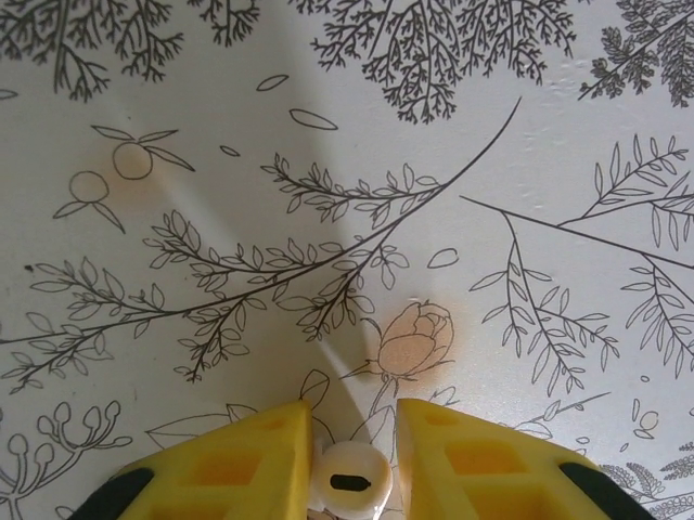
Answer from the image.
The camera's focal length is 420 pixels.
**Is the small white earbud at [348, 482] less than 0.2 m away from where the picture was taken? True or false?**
true

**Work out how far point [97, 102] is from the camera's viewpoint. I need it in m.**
0.072

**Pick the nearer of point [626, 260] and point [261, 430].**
point [261, 430]

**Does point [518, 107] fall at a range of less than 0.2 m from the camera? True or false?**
true

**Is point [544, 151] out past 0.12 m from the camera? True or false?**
false

